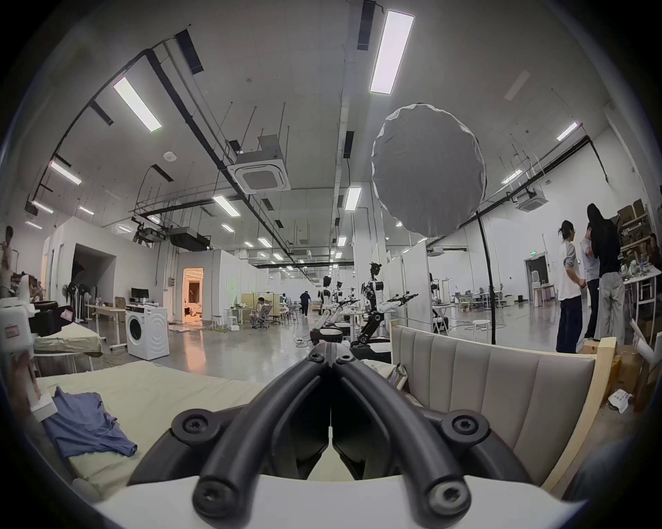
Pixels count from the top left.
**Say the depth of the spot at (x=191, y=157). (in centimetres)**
about 436.3 cm

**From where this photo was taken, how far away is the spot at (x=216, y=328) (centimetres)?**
about 590.0 cm

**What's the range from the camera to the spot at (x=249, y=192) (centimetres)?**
about 379.9 cm

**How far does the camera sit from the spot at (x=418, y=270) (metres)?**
about 2.899 m

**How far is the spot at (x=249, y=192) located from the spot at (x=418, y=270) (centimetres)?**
about 363.1 cm

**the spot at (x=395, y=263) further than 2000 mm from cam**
yes

